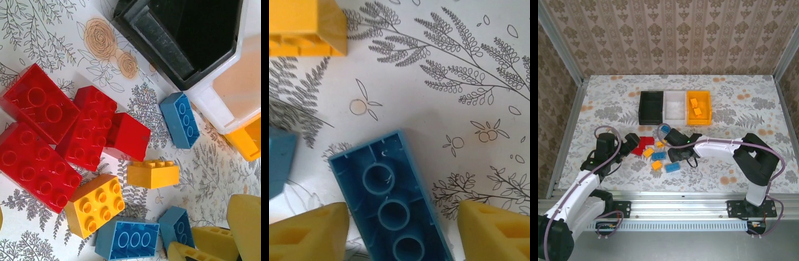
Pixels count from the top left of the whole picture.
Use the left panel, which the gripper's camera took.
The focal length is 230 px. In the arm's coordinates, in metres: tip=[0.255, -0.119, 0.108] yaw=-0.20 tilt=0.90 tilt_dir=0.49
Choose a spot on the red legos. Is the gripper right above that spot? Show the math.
Red legos: at (90, 128)
Spot straight below the gripper: (32, 183)
Offset right in the picture ≈ 0.048 m
Offset up in the picture ≈ 0.037 m
Picture right, in the arm's axes = (cos(yaw), sin(yaw)) = (cos(-0.20), sin(-0.20)) = (0.980, -0.199)
Picture up, in the arm's axes = (-sin(yaw), cos(yaw)) = (0.199, 0.980)
Move = offset right × picture right + offset up × picture up = 0.048 × (0.980, -0.199) + 0.037 × (0.199, 0.980) = (0.054, 0.027) m
New position = tip + move = (0.255, -0.119) + (0.054, 0.027) = (0.309, -0.092) m
Length of the move = √(0.054² + 0.027²) = 0.060 m
Lined up (within 0.02 m)? 0.060 ≥ 0.02, so no
